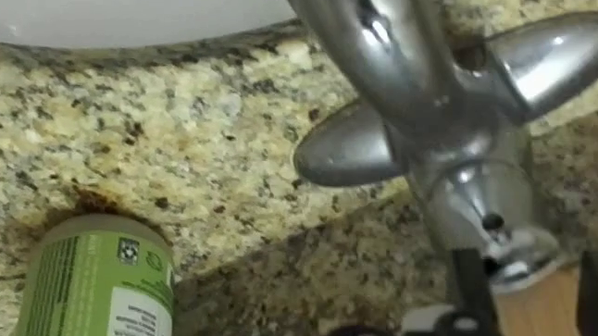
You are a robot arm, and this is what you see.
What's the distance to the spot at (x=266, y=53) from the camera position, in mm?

275 millimeters, roughly.

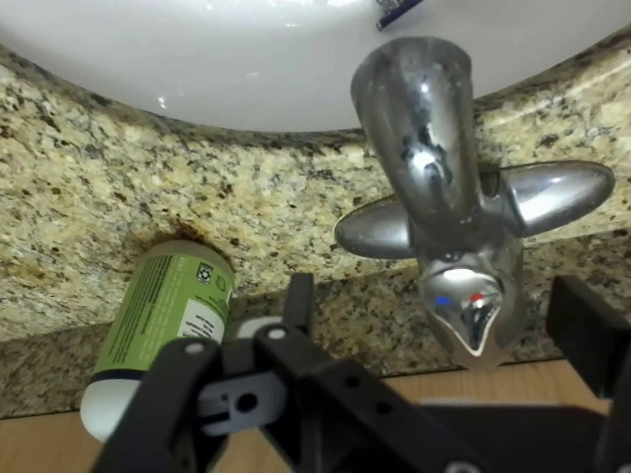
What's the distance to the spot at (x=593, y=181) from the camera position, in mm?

230 millimeters, roughly.

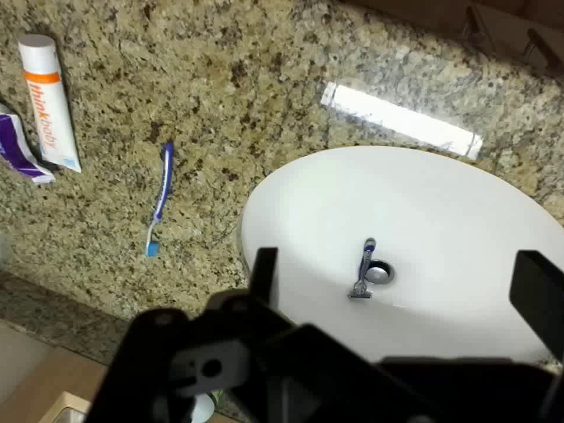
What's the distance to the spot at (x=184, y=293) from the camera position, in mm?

639 millimeters, roughly.

